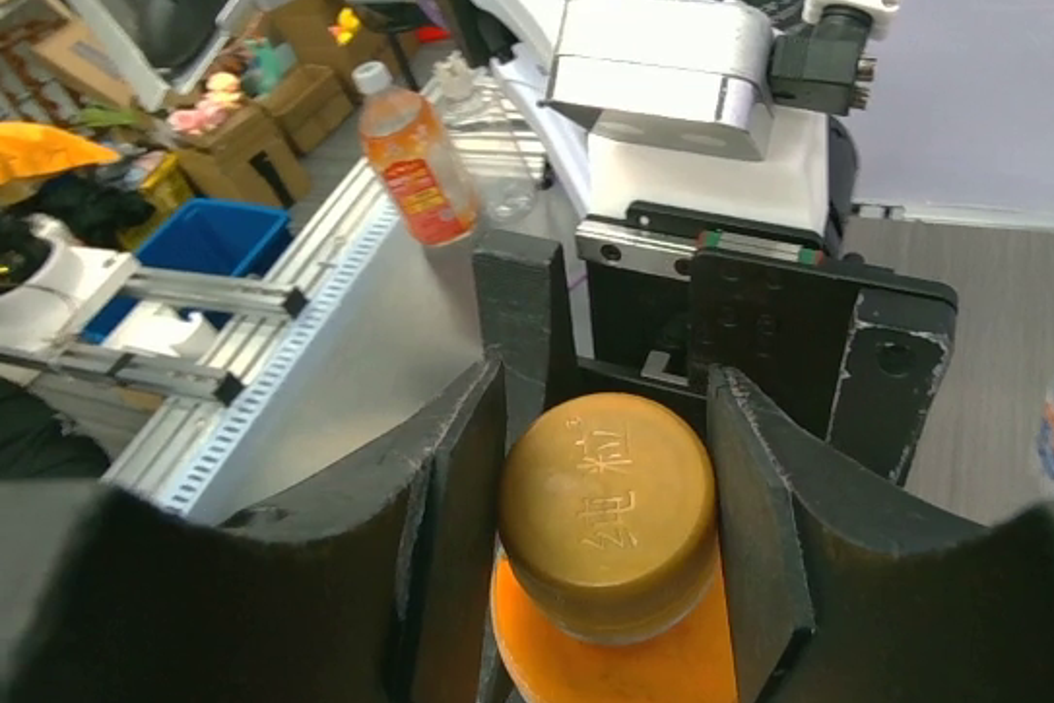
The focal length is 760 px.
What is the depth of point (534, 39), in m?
0.389
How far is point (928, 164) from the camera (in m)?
0.750
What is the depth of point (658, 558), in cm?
11.7
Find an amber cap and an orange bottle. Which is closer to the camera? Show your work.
Amber cap: pixel (606, 484), depth ≈ 12.7 cm
Orange bottle: pixel (408, 146), depth ≈ 74.7 cm
Comparison: 12.7 < 74.7
Closer to the camera: amber cap
